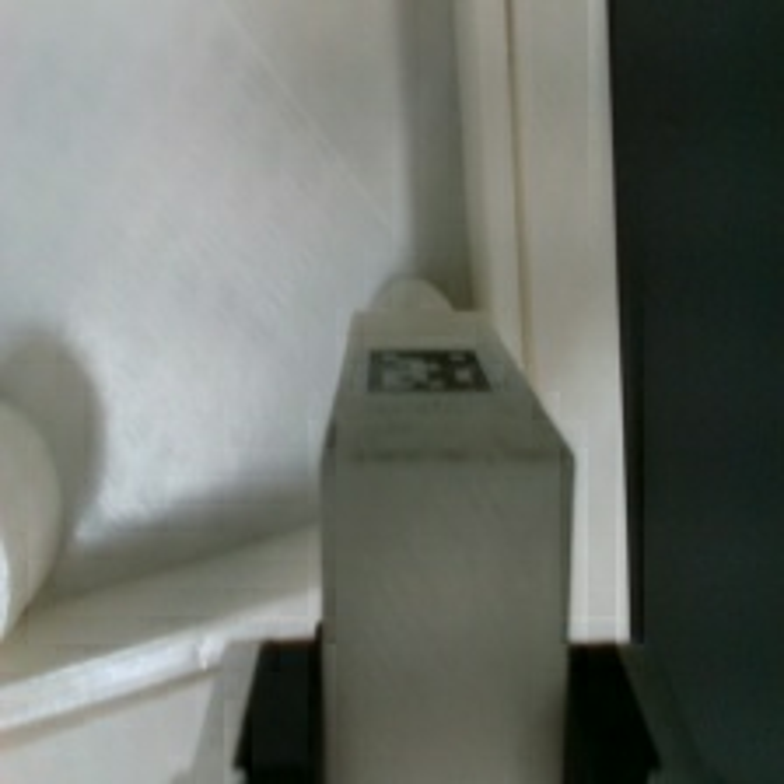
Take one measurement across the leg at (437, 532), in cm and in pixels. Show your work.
Physical size ≈ 2.9 cm
Endpoints: (323, 532), (568, 532)
Size in pixels = 568 - 323 = 245 px
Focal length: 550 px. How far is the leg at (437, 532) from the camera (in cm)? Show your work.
Depth = focal length · physical size / size in pixels = 550 · 2.9 / 245 = 6.5 cm
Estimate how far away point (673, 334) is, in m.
0.160
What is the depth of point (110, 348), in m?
0.151
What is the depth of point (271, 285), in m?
0.151
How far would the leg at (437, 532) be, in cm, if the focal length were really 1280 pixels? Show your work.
Depth = focal length · physical size / size in pixels = 1280 · 2.9 / 245 = 15.2 cm
